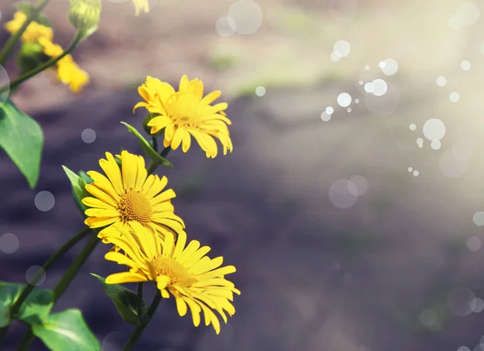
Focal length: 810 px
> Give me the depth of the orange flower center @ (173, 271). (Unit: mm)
The orange flower center @ (173, 271) sits about 311mm away.
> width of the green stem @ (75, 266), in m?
Something like 0.004m.
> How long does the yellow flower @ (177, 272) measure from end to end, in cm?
5.5cm.
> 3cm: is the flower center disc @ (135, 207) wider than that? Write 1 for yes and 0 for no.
0
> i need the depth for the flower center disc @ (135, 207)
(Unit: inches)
Around 12.7in.
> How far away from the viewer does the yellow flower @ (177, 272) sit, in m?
Estimated at 0.312m.
